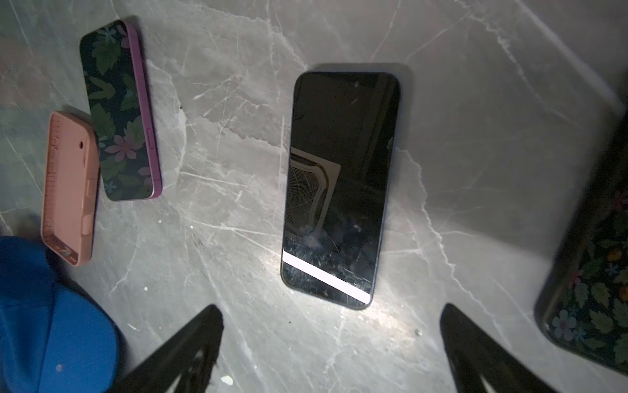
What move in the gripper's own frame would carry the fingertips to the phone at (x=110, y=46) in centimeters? 18.9 cm to the left, 10.6 cm up and 16.6 cm forward from the fingertips.
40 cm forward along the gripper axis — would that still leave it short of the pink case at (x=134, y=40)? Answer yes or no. no
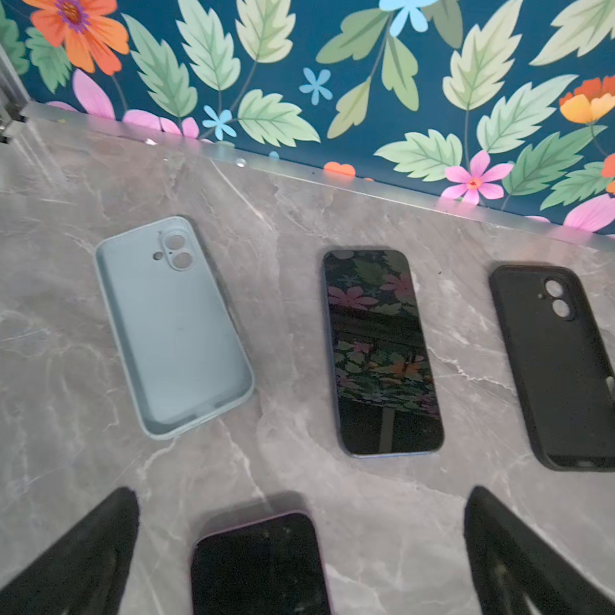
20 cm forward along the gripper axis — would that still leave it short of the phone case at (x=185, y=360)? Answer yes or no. no
